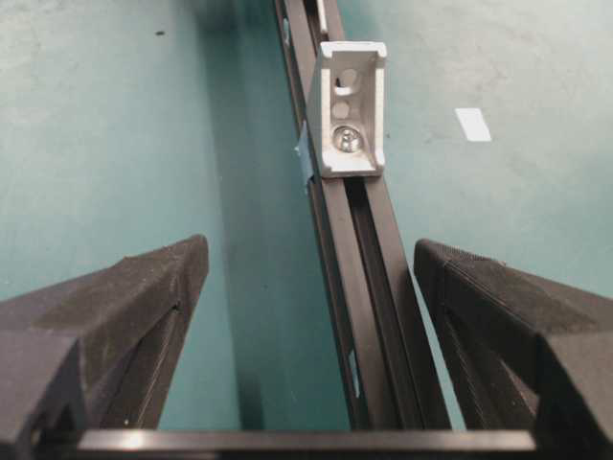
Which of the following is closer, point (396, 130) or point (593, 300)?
point (593, 300)

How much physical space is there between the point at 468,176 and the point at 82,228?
14.1cm

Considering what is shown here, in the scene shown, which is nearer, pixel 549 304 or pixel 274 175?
pixel 549 304

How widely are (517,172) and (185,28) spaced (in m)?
0.148

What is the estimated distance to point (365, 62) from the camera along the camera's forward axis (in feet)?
0.569

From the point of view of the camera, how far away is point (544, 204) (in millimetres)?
229

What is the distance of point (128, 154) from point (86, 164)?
0.048 ft

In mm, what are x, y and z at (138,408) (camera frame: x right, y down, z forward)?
(-32, 37, 124)

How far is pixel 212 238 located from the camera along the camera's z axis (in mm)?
203

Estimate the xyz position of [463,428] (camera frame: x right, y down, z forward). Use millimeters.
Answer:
(49, 59, 178)

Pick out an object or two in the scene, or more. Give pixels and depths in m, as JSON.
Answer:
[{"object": "block", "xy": [350, 106], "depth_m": 0.185}]

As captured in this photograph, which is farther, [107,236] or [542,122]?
[542,122]

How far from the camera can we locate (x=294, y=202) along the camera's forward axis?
0.704 ft

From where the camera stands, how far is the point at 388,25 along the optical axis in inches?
10.89

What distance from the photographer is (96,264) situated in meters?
0.192

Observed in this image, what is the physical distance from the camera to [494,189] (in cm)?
23.1

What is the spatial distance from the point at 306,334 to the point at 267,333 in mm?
12

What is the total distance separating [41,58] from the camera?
237mm
